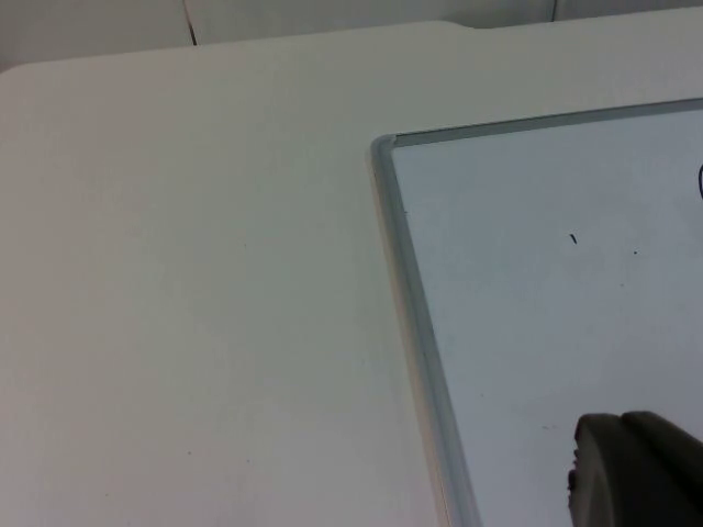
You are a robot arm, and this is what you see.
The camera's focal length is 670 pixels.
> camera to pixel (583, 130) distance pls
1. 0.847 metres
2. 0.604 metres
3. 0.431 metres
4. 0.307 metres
2
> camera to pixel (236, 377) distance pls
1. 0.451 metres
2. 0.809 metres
1
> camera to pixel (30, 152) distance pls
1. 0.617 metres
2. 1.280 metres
1
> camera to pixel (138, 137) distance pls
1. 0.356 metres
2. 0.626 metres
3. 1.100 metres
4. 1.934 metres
2
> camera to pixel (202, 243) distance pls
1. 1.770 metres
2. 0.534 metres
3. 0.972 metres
2
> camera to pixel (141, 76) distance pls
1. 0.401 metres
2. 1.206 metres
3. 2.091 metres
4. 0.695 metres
4
